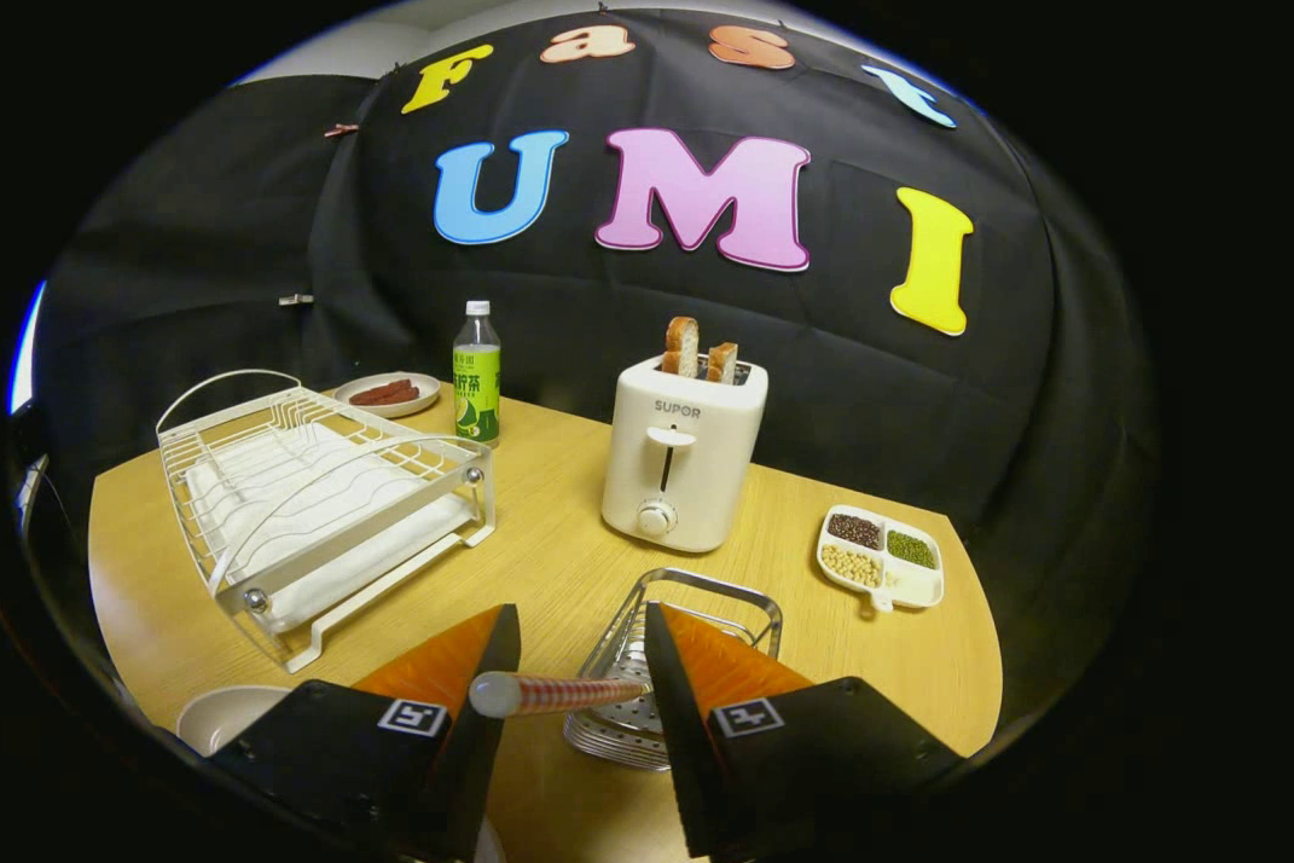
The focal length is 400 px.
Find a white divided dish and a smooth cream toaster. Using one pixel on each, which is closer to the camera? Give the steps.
White divided dish: at (906, 588), depth: about 25.3 cm
Smooth cream toaster: at (686, 418), depth: about 27.9 cm
Compare the depths: 25.3 < 27.9
Closer: white divided dish
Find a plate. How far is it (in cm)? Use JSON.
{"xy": [423, 382], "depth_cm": 68.6}
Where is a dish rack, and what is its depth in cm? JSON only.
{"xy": [326, 497], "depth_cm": 34.1}
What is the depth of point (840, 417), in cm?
54.7
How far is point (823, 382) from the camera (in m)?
0.54
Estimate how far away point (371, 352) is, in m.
0.87
